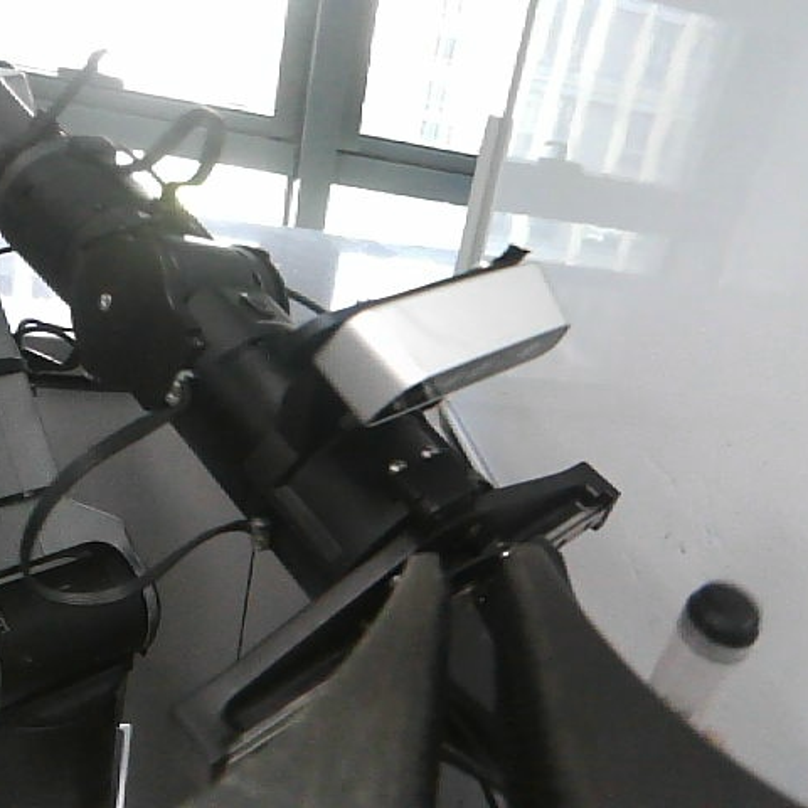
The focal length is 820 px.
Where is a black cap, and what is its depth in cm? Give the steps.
Location: (721, 610)
Edges: (705, 635), (747, 594)
Size in the image = sqrt((747 - 705)^2 + (635 - 594)^2) = 59 px
Actual size ≈ 1.2 cm
Depth = focal length * actual size / size in the image = 820 * 1.2 / 59 = 16.7 cm
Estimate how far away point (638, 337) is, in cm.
55.3
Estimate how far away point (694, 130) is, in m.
0.516
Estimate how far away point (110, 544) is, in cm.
45.0
